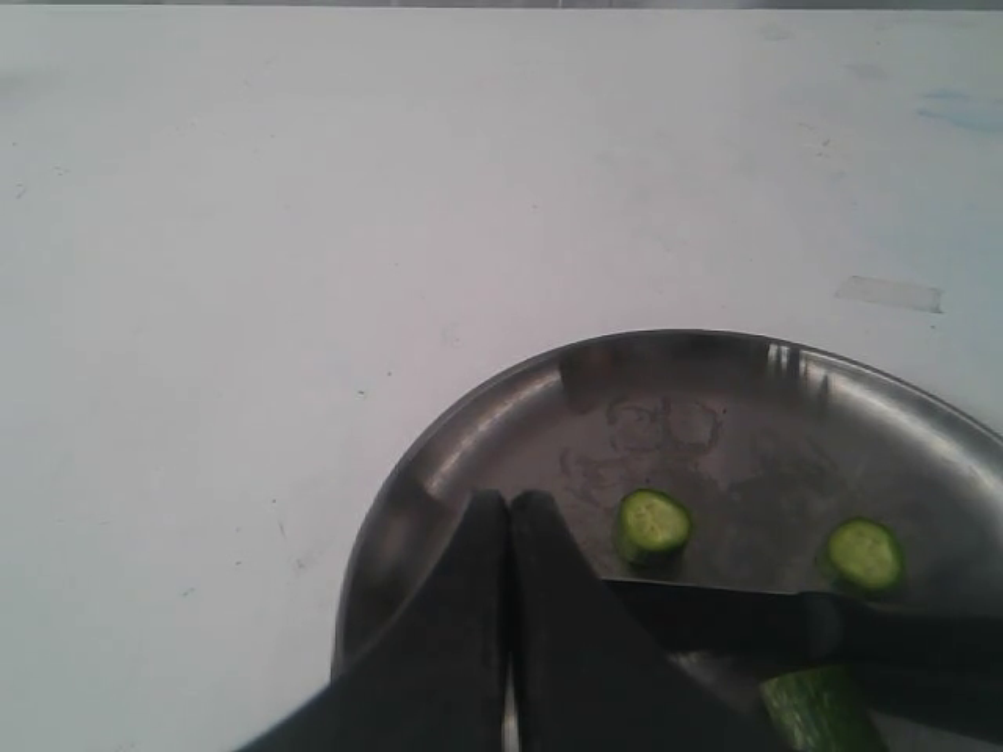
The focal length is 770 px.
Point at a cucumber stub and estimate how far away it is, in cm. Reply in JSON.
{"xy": [652, 520], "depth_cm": 26.3}
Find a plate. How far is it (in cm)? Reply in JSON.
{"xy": [781, 439], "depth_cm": 30.1}
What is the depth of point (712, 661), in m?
0.239
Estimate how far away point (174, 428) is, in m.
0.299
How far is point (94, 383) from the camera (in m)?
0.316
